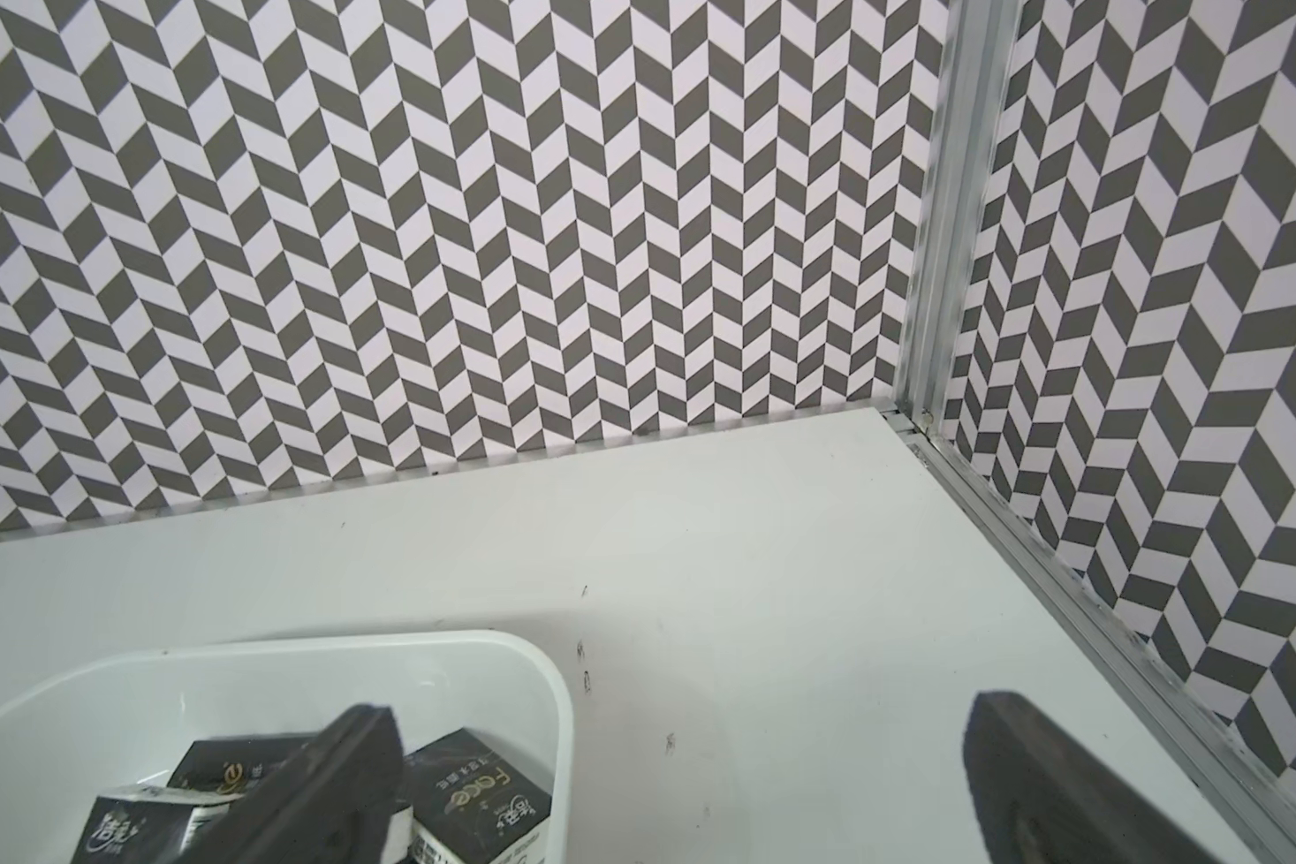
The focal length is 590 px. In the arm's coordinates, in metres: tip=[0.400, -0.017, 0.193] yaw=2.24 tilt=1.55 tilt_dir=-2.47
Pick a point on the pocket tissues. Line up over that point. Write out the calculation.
Pocket tissues: at (477, 817)
Where the gripper would land: below the picture
Gap right in the picture ≈ -0.074 m
Gap up in the picture ≈ 0.070 m
Picture right, in the arm's axes = (cos(yaw), sin(yaw)) = (cos(2.24), sin(2.24)) = (-0.620, 0.784)
Picture up, in the arm's axes = (-sin(yaw), cos(yaw)) = (-0.784, -0.620)
Move = gap right × picture right + gap up × picture up = -0.074 × (-0.620, 0.784) + 0.070 × (-0.784, -0.620) = (-0.009, -0.101) m
New position = tip + move = (0.400, -0.017) + (-0.009, -0.101) = (0.391, -0.118) m
Distance to move = √((-0.009)² + (-0.101)²) = 0.101 m
Lined up already (within 0.02 m)? 0.101 ≥ 0.02, so no
